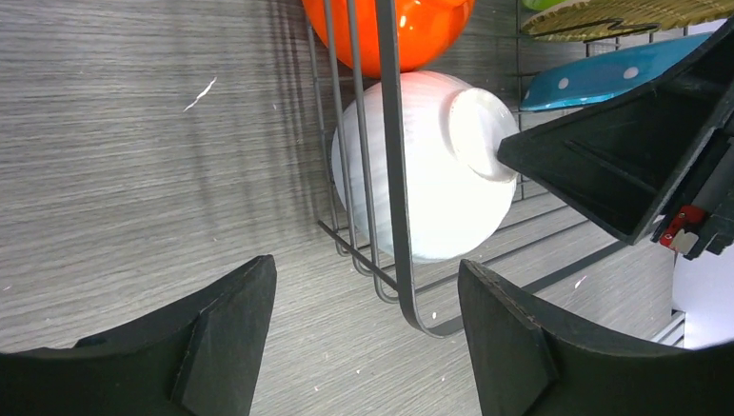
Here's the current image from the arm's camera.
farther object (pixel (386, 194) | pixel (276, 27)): Pixel (276, 27).
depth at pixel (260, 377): 0.26 m.
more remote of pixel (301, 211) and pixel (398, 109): Pixel (301, 211).
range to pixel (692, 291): 0.67 m.
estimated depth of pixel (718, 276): 0.64 m.
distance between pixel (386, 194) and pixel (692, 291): 0.72 m.
